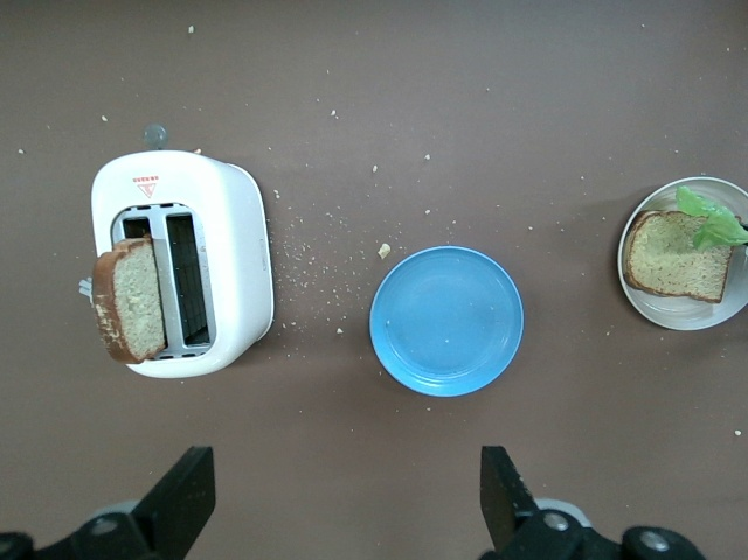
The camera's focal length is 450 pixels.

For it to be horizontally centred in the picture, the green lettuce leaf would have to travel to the left.
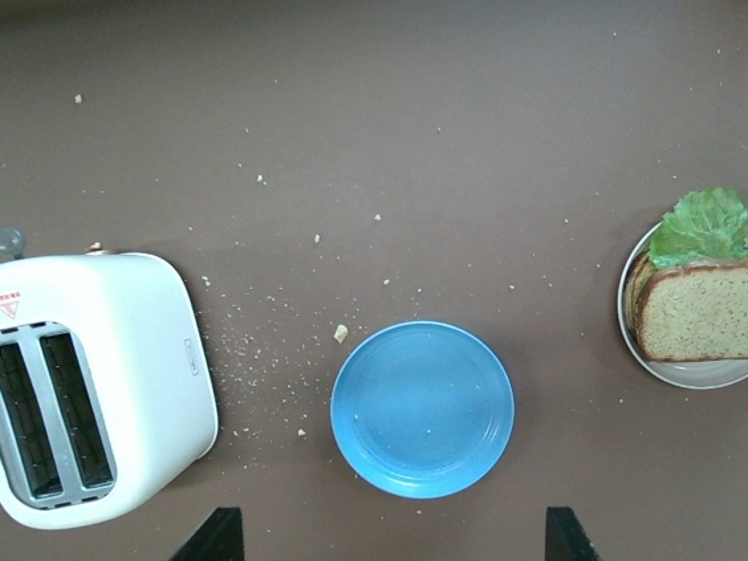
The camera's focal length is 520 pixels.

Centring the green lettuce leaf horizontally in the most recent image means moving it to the left.
